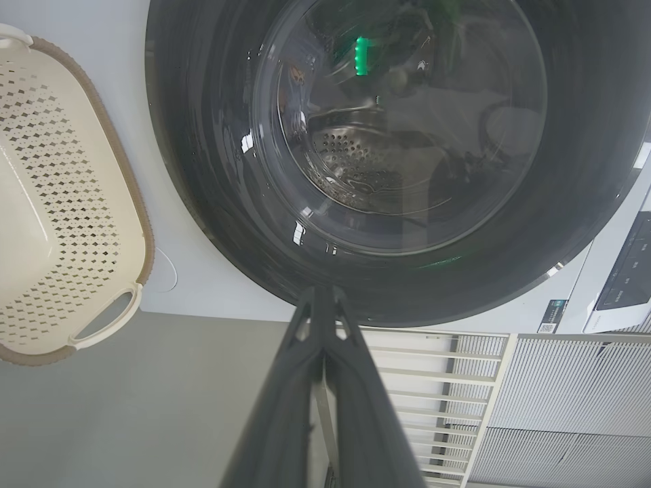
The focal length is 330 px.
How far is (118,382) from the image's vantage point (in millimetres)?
549

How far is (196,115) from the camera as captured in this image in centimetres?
33.2

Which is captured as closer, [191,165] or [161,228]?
[191,165]

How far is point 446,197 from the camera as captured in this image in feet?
1.234

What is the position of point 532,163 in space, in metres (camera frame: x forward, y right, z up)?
(0.317, 0.204, 0.080)

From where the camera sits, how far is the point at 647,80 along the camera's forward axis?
9.45 inches

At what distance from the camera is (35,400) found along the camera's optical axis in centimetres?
41.8

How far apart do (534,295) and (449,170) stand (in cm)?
18.7

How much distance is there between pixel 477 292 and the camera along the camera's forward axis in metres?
0.375

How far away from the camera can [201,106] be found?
327 mm

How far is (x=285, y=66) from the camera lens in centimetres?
33.8

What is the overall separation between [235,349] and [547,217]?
2.788 feet

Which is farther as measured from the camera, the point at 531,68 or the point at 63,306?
the point at 63,306

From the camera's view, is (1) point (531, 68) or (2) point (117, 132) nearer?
(1) point (531, 68)

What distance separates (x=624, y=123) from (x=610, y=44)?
0.065 meters

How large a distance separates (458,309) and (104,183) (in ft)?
1.505

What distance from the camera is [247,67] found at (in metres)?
0.323

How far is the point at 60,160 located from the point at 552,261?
1.896 ft

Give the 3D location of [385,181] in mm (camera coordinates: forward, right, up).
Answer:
(390, 71, 73)

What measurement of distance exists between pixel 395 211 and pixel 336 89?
0.516ft

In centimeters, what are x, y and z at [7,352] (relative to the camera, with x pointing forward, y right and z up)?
(28.9, -28.3, -9.7)
